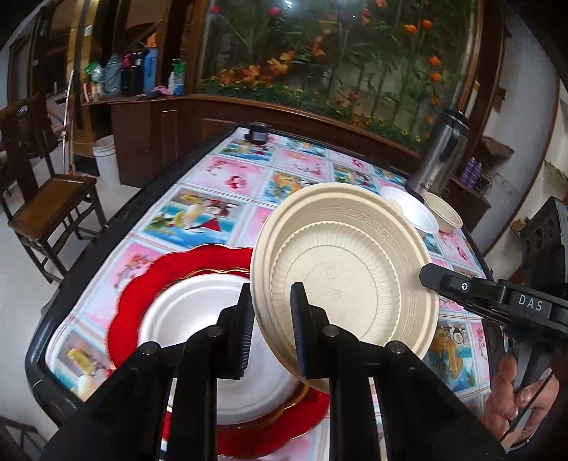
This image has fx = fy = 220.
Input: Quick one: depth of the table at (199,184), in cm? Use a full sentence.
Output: From the viewpoint of this photo, the table at (199,184) is 38.9 cm away.
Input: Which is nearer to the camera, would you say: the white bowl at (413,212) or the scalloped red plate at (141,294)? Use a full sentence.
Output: Looking at the white bowl at (413,212) and the scalloped red plate at (141,294), the camera sits closer to the scalloped red plate.
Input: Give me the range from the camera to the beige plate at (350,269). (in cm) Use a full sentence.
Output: The distance between the camera and the beige plate at (350,269) comes out to 16.8 cm.
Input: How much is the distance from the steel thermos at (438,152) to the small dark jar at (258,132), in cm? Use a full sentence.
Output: The direct distance between the steel thermos at (438,152) and the small dark jar at (258,132) works out to 52.3 cm.
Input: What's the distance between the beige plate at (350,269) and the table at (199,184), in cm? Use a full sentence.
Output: A straight line from the beige plate at (350,269) to the table at (199,184) would be 32.2 cm long.
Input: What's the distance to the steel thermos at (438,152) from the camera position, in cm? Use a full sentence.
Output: From the viewpoint of this photo, the steel thermos at (438,152) is 45.9 cm away.
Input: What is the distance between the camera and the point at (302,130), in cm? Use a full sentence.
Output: The camera is separated from the point at (302,130) by 123.7 cm.
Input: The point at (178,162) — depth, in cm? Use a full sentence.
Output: The point at (178,162) appears at a camera distance of 43.6 cm.
